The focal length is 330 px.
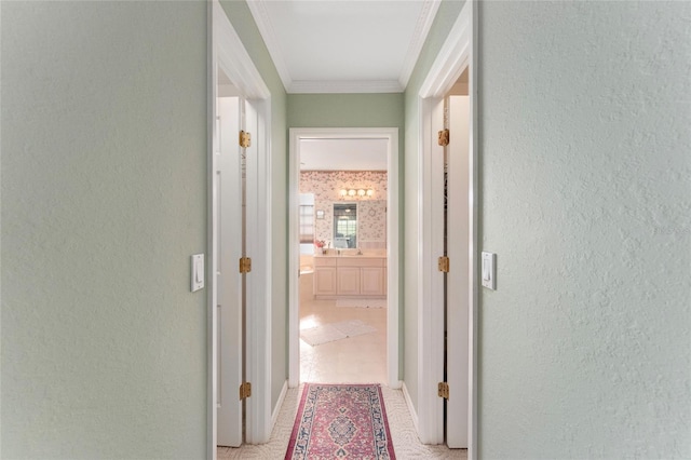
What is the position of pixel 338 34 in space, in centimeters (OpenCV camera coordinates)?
(-4, -122, 203)

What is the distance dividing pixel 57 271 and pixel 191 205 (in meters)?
0.49

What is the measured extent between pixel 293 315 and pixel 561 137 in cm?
237

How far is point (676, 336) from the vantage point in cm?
49

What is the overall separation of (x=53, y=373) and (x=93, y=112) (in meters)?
0.50

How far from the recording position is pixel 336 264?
6191mm

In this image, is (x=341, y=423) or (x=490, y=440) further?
(x=341, y=423)

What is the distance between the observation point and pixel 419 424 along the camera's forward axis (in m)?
2.12

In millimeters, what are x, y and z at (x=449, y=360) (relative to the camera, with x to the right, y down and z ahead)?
(640, 799, 2008)

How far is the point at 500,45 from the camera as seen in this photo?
101 cm

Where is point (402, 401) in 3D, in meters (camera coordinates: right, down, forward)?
(0.44, 1.34, 2.56)

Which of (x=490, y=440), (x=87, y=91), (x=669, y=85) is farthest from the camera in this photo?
(x=490, y=440)

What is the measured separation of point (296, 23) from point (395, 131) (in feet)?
3.74

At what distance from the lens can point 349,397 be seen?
2.59 metres

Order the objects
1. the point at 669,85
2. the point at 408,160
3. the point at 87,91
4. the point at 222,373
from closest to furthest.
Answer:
the point at 669,85 → the point at 87,91 → the point at 222,373 → the point at 408,160

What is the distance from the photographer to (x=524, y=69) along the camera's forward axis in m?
0.87

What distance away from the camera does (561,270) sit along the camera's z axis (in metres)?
0.73

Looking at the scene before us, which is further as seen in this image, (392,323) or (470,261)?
(392,323)

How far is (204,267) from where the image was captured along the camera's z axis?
1153 millimetres

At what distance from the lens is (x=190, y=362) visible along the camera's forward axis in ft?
3.51

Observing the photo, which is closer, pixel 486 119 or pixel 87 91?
pixel 87 91

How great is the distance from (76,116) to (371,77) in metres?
2.35

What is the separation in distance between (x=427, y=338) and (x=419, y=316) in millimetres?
137
